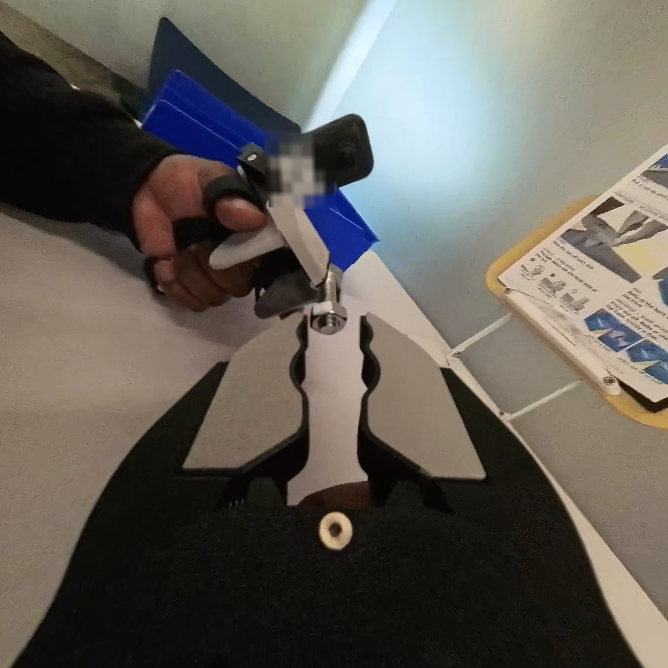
camera-to-surface at <461, 601> distance (m):
0.041
the nut @ <327, 319> depth value (m):
0.134
straight-line distance the surface at <177, 282> to the nut @ <327, 319> (m):
0.130
depth at the surface at <81, 422> (m):
0.138
